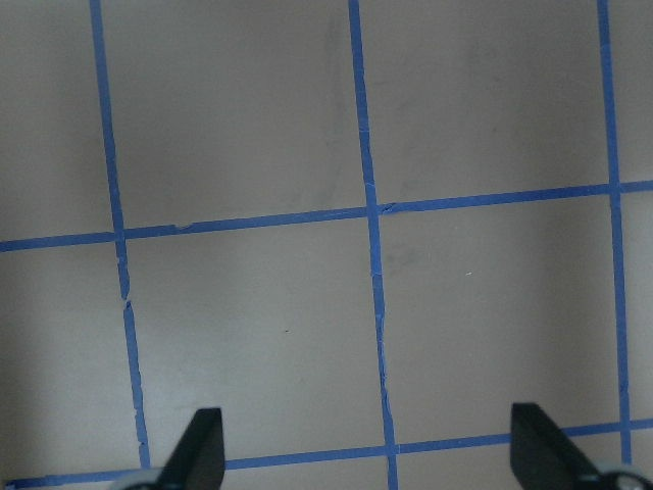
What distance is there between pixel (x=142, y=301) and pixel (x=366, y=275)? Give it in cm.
About 21.9 cm, straight-line.
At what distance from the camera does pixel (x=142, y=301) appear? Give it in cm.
Close to 45.9 cm.
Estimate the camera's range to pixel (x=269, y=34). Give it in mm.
I'd say 445 mm.
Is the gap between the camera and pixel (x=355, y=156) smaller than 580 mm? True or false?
true
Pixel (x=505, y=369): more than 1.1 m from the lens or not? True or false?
false
